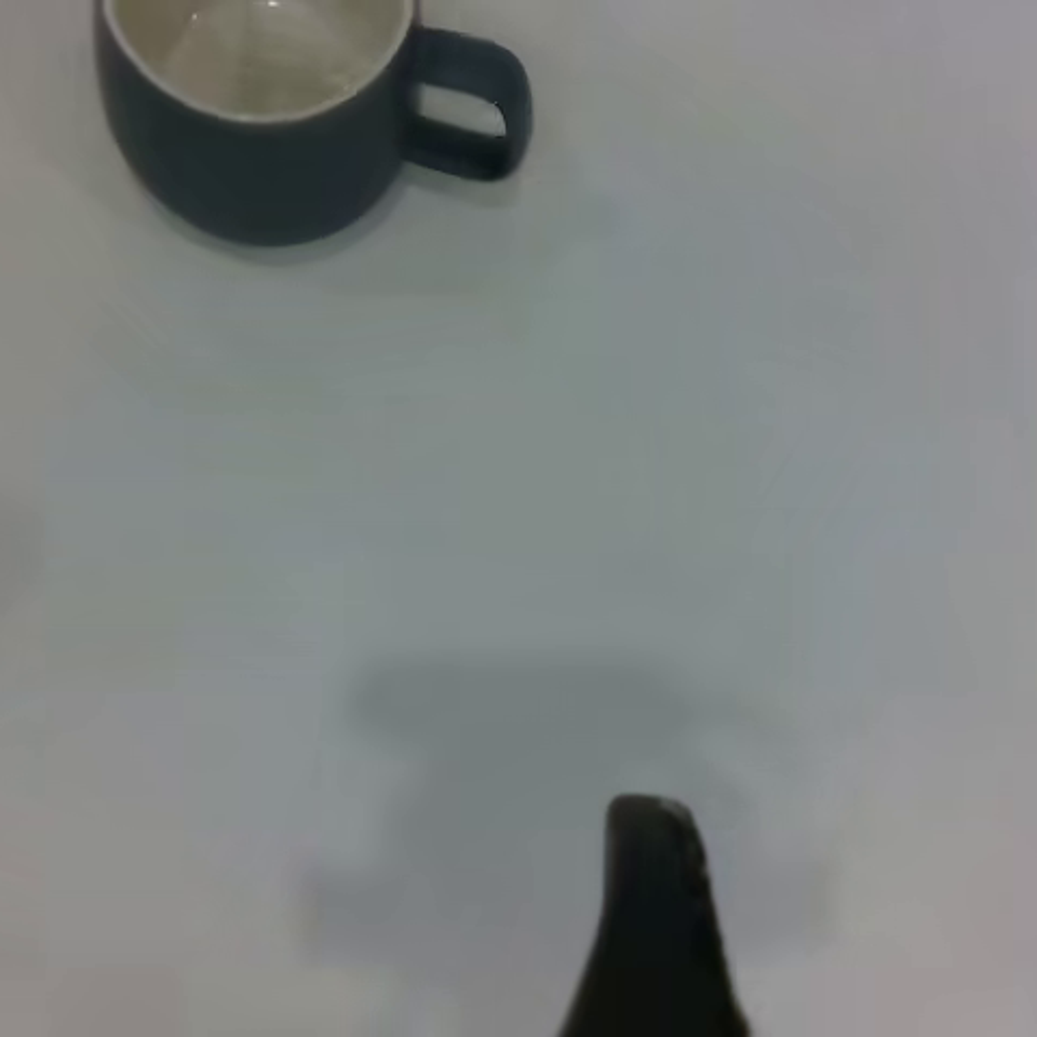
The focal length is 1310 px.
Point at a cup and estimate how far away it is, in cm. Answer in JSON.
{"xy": [284, 145], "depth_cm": 35.7}
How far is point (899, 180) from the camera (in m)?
0.448
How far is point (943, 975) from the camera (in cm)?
42.0
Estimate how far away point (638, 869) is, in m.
0.107
